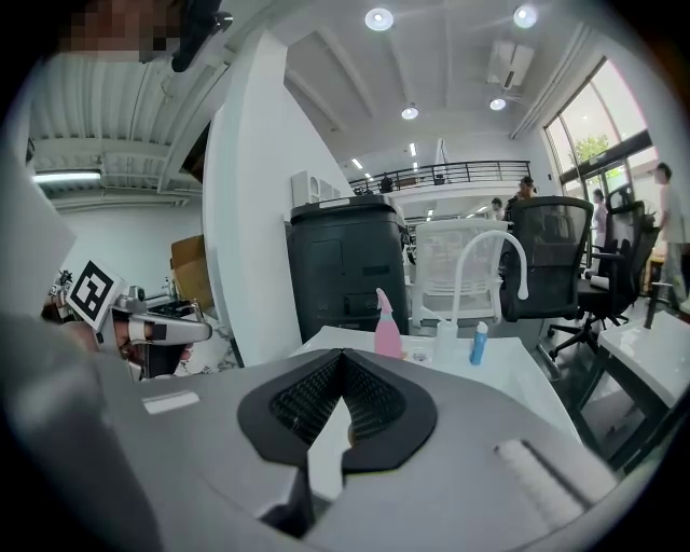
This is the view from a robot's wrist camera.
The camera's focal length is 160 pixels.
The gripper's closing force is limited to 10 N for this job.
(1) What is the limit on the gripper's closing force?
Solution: 10 N
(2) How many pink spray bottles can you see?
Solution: Just one
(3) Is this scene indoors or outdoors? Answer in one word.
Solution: Indoors
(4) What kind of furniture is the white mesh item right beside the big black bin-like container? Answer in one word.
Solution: Chair
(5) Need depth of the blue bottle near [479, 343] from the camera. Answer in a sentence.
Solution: It's about 33.1 centimetres away.
